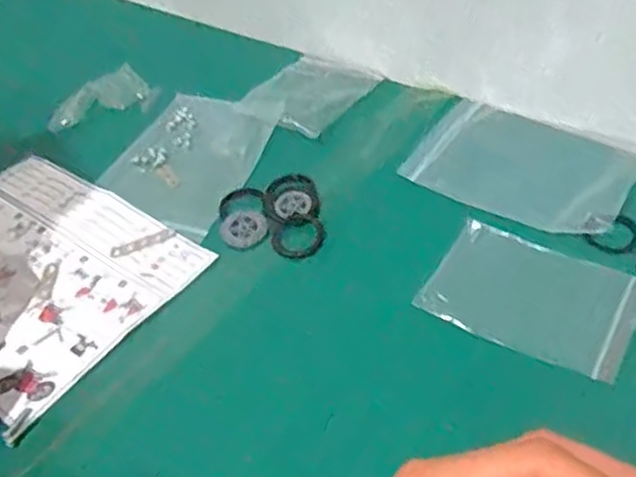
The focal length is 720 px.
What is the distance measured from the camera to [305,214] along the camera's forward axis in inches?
21.07

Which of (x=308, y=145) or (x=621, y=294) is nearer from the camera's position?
(x=621, y=294)

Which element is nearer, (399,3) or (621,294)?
(621,294)

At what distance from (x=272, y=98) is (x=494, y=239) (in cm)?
24.3

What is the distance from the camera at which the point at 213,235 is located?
53.3cm

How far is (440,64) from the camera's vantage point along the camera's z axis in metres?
0.62

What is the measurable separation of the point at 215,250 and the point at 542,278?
0.748ft

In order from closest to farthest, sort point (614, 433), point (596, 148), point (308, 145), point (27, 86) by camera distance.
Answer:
point (614, 433) < point (596, 148) < point (308, 145) < point (27, 86)

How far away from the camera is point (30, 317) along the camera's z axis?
1.634 ft

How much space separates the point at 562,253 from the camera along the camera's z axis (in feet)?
1.56

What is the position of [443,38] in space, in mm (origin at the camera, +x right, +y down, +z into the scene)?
(106, -169, 605)

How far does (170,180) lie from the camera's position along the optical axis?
595 mm

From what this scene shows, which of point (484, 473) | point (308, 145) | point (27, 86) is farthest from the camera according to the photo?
point (27, 86)

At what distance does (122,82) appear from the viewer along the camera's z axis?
2.397 ft

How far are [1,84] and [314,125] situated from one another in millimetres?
359

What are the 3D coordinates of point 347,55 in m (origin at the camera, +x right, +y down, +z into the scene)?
(0.027, -0.167, 0.659)

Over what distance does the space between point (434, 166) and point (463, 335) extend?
15.9cm

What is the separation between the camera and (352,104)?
636 mm

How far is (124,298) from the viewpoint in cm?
50.2

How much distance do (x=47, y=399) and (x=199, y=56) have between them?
0.45m

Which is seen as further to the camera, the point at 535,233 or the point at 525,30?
the point at 525,30

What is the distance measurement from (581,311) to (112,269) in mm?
322

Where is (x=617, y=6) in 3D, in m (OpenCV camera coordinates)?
(0.223, -0.172, 0.524)
